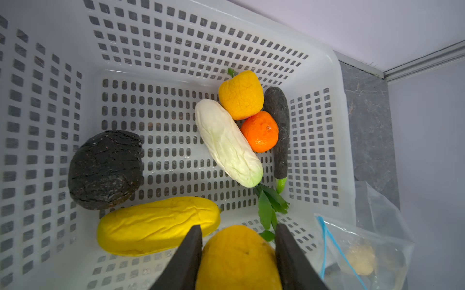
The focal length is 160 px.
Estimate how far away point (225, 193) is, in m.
0.244
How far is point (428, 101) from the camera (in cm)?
49.1
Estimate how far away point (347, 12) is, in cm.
33.3
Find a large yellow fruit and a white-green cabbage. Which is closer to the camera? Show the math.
Large yellow fruit: at (238, 263), depth ≈ 7.4 cm
White-green cabbage: at (226, 143), depth ≈ 20.4 cm
Comparison: 7.4 < 20.4
Answer: large yellow fruit
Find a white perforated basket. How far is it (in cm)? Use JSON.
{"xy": [104, 64], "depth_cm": 18.8}
